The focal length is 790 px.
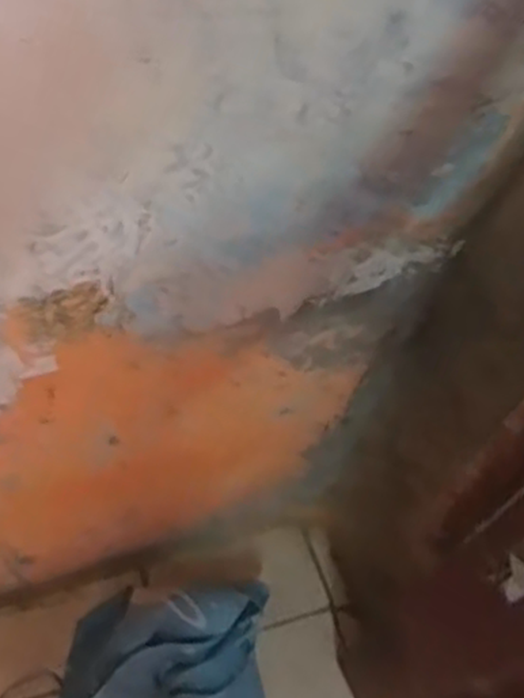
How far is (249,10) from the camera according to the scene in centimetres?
43.6

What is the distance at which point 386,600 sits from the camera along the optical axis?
1.31 m

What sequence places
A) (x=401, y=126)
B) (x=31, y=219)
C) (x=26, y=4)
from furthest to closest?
(x=401, y=126), (x=31, y=219), (x=26, y=4)

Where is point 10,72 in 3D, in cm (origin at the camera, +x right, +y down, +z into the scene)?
(-13.6, -14.9, 40.2)

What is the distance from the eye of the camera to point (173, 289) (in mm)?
668

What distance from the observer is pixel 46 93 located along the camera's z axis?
42.7 centimetres

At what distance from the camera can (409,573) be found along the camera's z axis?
1.24 m

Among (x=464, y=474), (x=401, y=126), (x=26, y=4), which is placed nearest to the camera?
(x=26, y=4)

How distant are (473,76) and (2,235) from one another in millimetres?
347

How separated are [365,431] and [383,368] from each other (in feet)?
0.73

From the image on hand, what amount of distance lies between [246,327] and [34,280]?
0.871 ft

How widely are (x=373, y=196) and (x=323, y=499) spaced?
3.027 feet

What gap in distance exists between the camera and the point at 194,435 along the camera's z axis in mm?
1007

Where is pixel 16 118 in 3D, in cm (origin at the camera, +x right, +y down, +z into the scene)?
(-14.2, -13.3, 43.5)

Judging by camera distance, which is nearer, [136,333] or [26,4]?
[26,4]

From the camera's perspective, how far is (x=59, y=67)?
41.4cm

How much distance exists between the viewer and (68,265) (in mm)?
589

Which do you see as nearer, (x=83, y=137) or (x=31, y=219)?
(x=83, y=137)

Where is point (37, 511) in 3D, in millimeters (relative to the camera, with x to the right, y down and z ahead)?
(-303, 215, 1073)

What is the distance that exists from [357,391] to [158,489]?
0.30 m

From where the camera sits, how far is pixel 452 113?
0.59 metres

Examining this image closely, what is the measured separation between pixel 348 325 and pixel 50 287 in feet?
1.24

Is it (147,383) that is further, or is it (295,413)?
(295,413)
